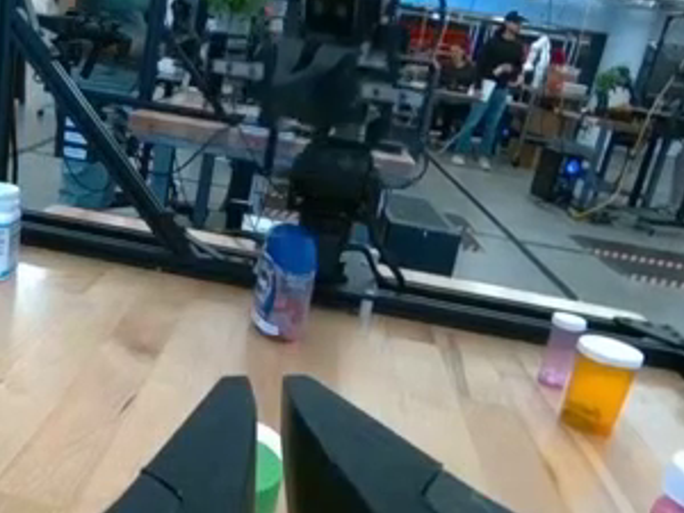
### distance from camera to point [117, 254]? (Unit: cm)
75.8 centimetres

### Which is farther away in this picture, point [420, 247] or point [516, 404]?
point [420, 247]

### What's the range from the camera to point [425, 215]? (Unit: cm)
277.5 centimetres

